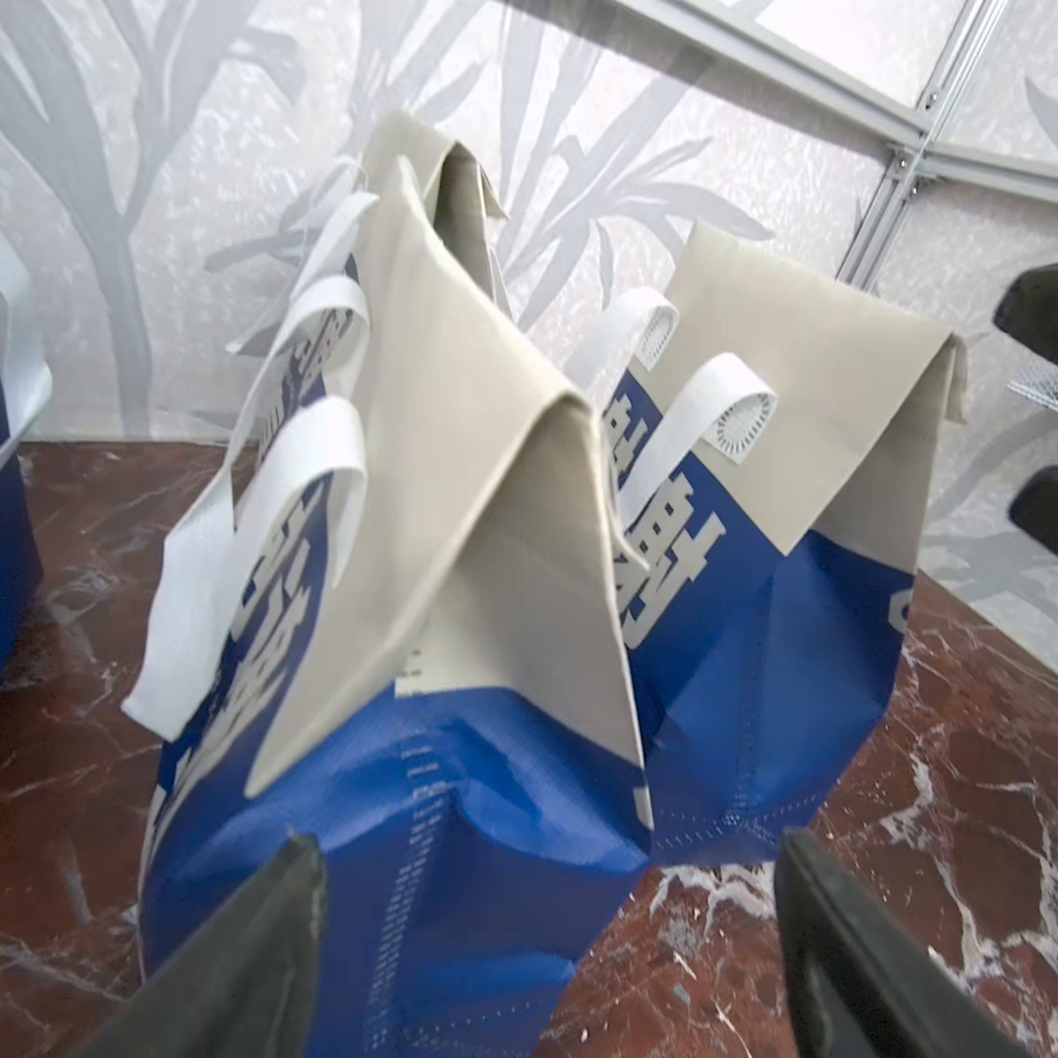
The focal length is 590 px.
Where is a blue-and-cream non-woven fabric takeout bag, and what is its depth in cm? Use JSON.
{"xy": [773, 420], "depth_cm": 21.5}
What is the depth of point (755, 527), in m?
0.211
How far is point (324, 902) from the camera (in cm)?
9.7
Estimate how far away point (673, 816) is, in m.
0.279
